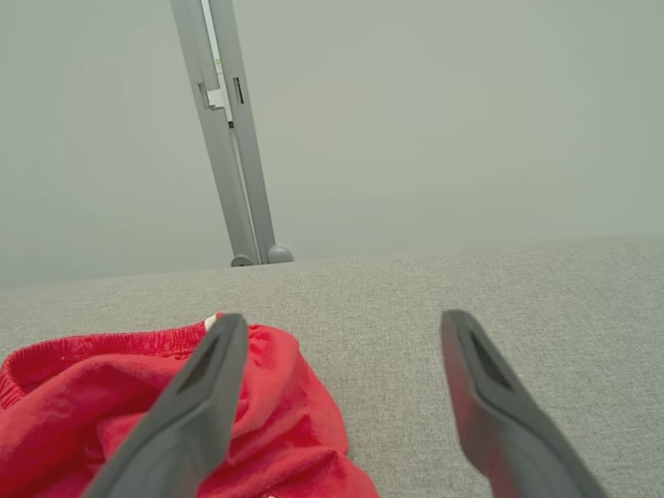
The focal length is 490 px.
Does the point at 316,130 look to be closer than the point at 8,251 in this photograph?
Yes

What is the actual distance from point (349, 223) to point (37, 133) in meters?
0.483

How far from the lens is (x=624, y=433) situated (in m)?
0.245

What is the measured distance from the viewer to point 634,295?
1.191ft

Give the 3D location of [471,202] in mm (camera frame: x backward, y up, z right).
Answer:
(-762, 70, 214)

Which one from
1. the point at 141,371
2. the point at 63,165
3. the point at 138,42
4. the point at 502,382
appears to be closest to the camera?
the point at 502,382

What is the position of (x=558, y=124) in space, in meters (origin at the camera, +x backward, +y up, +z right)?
(-0.708, 0.174, 0.319)

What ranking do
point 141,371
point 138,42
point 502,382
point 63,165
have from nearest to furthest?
1. point 502,382
2. point 141,371
3. point 138,42
4. point 63,165

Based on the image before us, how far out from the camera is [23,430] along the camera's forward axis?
0.555 feet

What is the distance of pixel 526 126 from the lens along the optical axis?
0.710 metres

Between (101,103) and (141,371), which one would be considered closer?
(141,371)

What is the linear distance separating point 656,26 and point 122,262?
84.4 cm

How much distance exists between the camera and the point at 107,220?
0.778 meters

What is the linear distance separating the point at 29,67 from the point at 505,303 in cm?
69.8

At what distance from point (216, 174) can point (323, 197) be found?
166 mm

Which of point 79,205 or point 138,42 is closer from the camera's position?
point 138,42

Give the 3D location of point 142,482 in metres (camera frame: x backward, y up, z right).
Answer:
(-0.065, -0.033, -0.026)

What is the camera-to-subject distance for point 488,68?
2.229ft

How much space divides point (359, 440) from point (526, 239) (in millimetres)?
615

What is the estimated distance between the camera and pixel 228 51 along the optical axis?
680mm

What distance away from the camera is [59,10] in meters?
0.652

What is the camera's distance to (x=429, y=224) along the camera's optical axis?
779mm

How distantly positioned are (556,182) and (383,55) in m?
0.318
